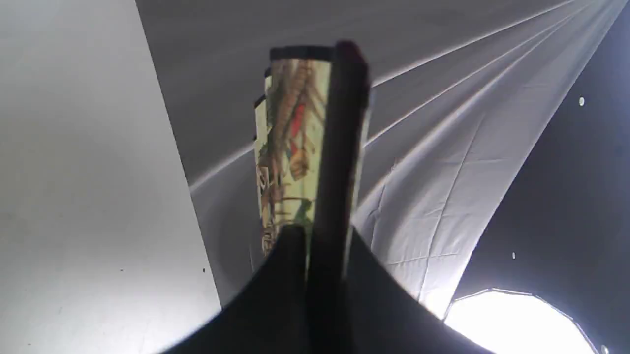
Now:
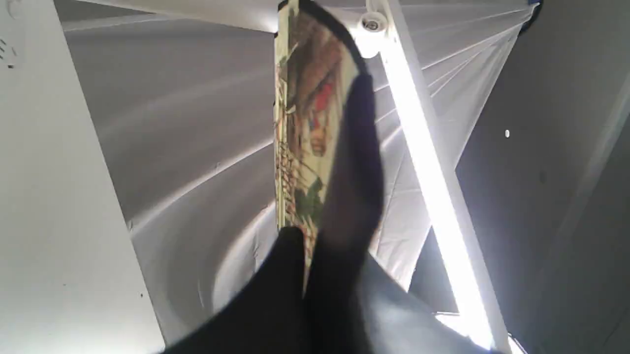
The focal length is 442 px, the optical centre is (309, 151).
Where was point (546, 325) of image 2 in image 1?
[606, 308]
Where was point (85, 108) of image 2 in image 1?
[144, 54]
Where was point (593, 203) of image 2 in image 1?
out of view
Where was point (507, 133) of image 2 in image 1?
[581, 101]
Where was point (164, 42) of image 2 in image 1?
out of view
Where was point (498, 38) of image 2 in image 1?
out of view
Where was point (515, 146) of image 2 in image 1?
[593, 114]
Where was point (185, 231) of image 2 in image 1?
[240, 193]
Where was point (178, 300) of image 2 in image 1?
[230, 260]
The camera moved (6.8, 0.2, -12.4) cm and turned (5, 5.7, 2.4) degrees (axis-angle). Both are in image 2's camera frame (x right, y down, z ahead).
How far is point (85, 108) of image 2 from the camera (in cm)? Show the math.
In image 1: (144, 54)
Lens distortion: small
With the camera's turn undone = (144, 54) rotated by (-5, -5.7, -2.4) degrees = (91, 99)
Parallax in y = 99 - 108 = -9 px, too small to triangulate
Depth by eye ≈ 54.9 cm
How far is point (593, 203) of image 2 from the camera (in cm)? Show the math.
In image 1: out of view, so can't triangulate
Depth by eye ≈ 330.1 cm
